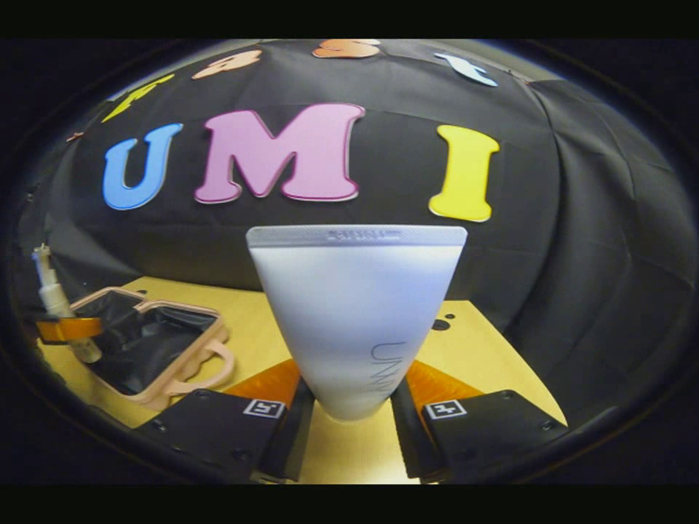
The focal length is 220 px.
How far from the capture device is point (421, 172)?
401 millimetres

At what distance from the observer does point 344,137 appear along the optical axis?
0.364m

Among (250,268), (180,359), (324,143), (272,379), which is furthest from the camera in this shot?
(250,268)

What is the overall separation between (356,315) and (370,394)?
0.210 ft

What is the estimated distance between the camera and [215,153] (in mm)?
349

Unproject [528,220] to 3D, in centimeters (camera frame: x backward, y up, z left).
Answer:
(-44.0, 15.1, -50.4)

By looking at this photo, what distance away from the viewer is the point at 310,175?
400 millimetres

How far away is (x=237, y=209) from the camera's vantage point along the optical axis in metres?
0.426

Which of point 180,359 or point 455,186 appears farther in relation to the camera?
point 455,186

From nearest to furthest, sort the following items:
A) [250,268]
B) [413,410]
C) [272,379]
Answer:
[413,410] → [272,379] → [250,268]

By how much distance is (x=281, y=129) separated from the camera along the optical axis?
1.132 ft

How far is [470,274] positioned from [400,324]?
550 mm

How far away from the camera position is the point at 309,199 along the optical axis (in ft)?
1.398

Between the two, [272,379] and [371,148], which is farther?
[371,148]

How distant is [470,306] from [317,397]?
570 millimetres

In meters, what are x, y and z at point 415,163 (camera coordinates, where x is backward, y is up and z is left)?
(-0.392, 0.233, -0.133)

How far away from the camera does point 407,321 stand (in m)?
0.064

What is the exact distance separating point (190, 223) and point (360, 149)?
0.442 m

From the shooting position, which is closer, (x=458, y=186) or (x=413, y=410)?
(x=413, y=410)

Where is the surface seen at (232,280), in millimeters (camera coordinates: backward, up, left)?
(-528, -50, 313)

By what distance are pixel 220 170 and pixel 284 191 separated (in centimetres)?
17.0

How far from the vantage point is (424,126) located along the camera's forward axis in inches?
13.82

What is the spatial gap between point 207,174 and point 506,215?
2.378 ft
